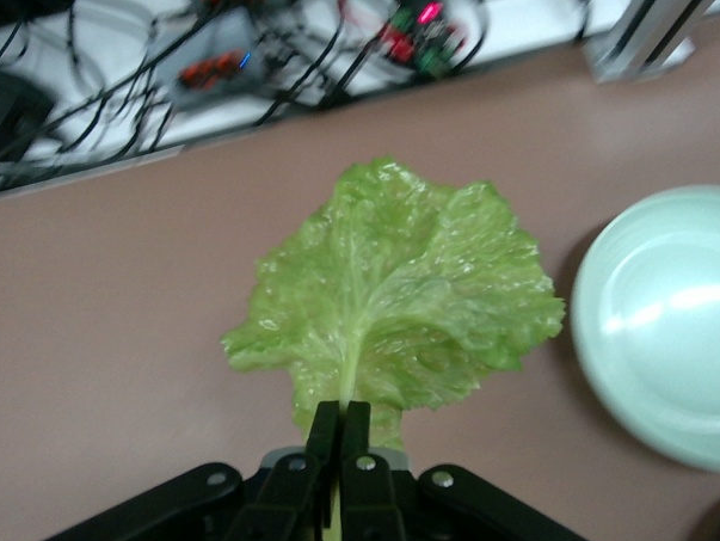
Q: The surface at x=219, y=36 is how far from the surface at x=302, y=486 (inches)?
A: About 16.4 inches.
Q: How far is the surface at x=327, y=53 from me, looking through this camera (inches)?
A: About 16.9 inches.
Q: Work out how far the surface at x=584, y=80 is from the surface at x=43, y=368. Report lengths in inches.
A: About 20.6 inches.
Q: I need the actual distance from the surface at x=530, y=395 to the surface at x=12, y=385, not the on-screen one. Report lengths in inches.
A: About 16.3 inches.
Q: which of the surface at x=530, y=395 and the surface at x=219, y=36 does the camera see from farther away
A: The surface at x=219, y=36.
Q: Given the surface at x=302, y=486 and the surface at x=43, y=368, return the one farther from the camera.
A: The surface at x=43, y=368.
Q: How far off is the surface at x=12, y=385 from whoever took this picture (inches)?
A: About 15.1 inches.
